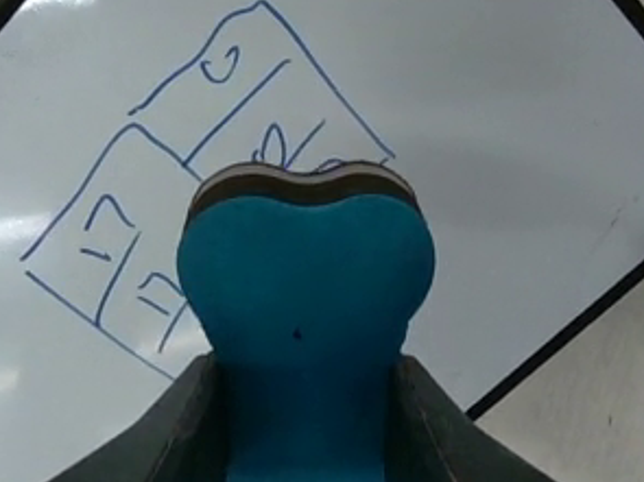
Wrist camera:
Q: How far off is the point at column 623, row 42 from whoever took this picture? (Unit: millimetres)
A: The depth of the point at column 623, row 42 is 263 mm.
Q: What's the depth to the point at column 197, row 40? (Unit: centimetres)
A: From where the picture was taken, the point at column 197, row 40 is about 24.7 cm away.
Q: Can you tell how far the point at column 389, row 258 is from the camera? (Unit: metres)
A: The distance from the camera to the point at column 389, row 258 is 0.128 m.
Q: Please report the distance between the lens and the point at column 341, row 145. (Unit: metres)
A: Seen from the camera, the point at column 341, row 145 lies at a depth of 0.265 m.
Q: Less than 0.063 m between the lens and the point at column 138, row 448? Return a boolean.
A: False
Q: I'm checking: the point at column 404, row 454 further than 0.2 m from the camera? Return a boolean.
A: False
